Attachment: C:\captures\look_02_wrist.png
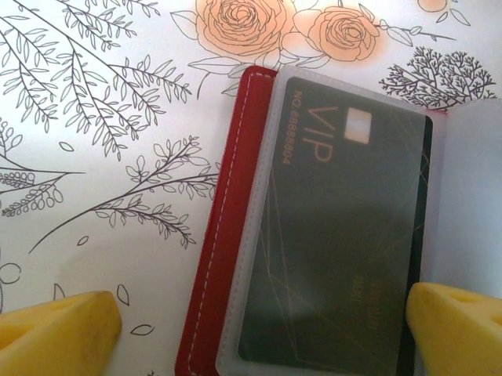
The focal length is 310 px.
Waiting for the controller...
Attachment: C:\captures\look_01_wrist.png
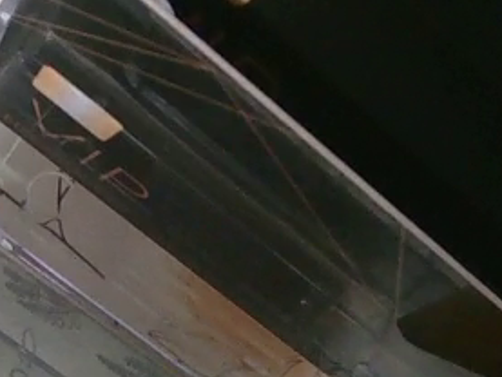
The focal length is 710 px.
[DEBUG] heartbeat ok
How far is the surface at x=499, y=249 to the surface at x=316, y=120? approx. 2.5 centimeters
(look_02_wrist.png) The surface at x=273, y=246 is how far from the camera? approx. 9.1 centimeters
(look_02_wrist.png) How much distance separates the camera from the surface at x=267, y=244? approx. 9.1 centimeters
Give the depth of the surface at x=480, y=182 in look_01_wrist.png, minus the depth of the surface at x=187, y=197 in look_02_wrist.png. -2.6 centimeters
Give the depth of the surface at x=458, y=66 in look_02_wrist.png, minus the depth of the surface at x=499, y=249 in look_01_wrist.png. 3.9 centimeters
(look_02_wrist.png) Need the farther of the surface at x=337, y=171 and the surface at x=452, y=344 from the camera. the surface at x=337, y=171
